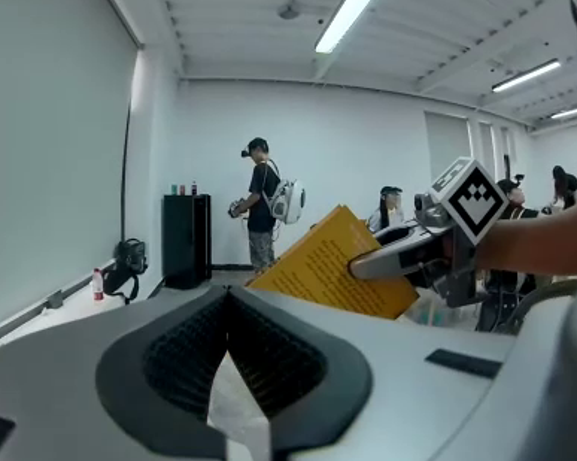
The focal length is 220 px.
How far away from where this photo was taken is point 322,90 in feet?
9.719

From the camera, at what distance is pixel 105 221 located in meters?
1.352

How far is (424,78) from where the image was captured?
298.4 centimetres

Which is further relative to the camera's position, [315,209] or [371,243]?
[315,209]

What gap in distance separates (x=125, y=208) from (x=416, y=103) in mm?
4610

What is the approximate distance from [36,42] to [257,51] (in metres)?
2.465

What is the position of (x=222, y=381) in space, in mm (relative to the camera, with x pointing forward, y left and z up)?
(1284, 345, -947)

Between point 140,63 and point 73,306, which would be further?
point 140,63

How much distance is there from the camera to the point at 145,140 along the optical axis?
1.599 m

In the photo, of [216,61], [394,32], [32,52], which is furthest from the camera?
[216,61]

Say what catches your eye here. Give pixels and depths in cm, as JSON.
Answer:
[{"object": "person", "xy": [261, 205], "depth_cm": 208.6}, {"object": "book", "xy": [327, 261], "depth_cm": 27.6}, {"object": "black cabinet", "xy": [185, 237], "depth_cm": 219.1}]

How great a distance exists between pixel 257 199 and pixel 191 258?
0.957 meters

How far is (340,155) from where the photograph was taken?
3188mm

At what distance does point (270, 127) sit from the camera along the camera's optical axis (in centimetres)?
284.0

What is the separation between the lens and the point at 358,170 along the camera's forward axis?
3.303 m

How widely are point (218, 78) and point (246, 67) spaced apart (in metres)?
0.423

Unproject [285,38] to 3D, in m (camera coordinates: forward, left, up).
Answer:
(1.998, -0.096, 2.144)

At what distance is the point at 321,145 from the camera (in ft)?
10.112
